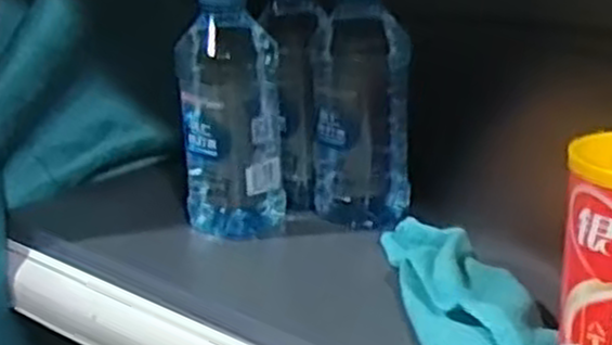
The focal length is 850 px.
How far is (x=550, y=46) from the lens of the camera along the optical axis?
90.5 centimetres

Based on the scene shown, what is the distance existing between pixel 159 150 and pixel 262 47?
0.632 ft

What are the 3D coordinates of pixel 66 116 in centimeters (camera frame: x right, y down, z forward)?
(-18.5, -4.3, 66.4)

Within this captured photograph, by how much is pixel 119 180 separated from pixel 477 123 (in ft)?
1.30

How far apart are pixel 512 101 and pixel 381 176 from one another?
1.236ft

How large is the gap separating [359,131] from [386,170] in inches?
1.39

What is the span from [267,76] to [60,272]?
191mm

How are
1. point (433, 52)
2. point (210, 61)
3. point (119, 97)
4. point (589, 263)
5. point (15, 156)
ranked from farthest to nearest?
point (433, 52)
point (119, 97)
point (15, 156)
point (210, 61)
point (589, 263)

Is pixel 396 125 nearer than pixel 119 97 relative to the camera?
Yes

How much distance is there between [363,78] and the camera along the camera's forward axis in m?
0.56

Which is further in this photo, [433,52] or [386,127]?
[433,52]

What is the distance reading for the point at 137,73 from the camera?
699 mm

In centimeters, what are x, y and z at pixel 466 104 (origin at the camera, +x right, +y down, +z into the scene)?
(16.9, -7.1, 90.0)

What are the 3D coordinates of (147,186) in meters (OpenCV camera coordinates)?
(-0.132, 0.011, 0.719)

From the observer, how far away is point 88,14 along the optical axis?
0.66 meters

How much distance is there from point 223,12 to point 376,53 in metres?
0.10

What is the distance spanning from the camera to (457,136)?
89.9 centimetres

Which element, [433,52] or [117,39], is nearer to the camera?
[117,39]

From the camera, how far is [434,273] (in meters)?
0.46

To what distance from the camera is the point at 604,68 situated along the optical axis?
907 mm

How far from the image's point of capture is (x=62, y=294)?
0.58m

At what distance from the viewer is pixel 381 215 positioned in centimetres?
59.5

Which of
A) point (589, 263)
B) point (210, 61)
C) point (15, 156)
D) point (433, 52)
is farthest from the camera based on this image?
point (433, 52)
